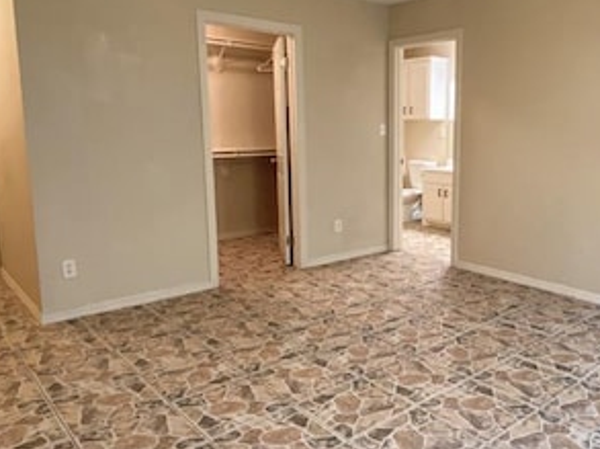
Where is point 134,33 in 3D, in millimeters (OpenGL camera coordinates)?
(-1105, 1349, -4023)

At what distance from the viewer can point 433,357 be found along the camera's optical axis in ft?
10.1

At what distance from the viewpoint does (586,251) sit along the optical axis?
378 centimetres

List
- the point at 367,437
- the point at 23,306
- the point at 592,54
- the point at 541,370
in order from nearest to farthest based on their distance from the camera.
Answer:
the point at 367,437 < the point at 541,370 < the point at 592,54 < the point at 23,306

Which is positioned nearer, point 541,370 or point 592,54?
point 541,370

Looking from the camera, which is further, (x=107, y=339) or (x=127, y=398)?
(x=107, y=339)

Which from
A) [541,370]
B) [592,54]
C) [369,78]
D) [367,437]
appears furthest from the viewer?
[369,78]

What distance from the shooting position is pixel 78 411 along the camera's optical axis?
2837 mm

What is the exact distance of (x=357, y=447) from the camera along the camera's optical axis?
2.31 metres

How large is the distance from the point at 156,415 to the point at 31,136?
206 centimetres

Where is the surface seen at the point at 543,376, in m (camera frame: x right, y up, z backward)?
(1.34, -0.83, -2.76)

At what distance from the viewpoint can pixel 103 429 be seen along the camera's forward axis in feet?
8.70

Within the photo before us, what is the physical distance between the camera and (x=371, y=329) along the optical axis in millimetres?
3571

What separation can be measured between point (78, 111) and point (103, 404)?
1994 millimetres

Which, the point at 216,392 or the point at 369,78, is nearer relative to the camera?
the point at 216,392

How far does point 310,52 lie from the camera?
15.8 ft

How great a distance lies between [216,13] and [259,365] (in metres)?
2.72

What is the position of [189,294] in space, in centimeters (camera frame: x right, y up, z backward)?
(-81, -54, -452)

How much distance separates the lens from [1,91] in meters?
4.39

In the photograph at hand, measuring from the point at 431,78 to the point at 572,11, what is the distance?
10.2 ft

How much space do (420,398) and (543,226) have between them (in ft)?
7.03

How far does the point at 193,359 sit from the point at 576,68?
10.8ft

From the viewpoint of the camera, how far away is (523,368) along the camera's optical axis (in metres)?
2.86
